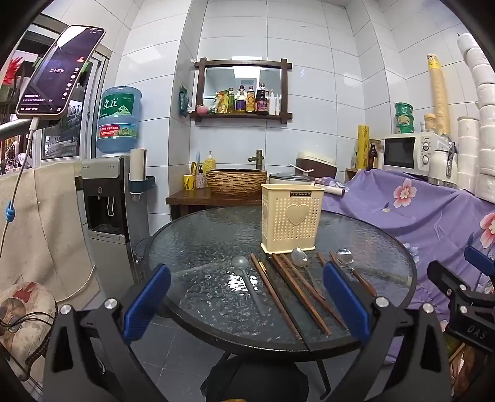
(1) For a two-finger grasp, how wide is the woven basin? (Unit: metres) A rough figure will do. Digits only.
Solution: 0.15
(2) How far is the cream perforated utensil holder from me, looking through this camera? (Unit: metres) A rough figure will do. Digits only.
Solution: 0.41
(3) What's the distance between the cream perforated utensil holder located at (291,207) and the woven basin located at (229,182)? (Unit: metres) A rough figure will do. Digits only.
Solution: 0.68
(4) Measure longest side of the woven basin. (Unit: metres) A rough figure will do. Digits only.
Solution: 0.35
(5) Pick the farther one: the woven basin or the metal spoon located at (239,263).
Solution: woven basin
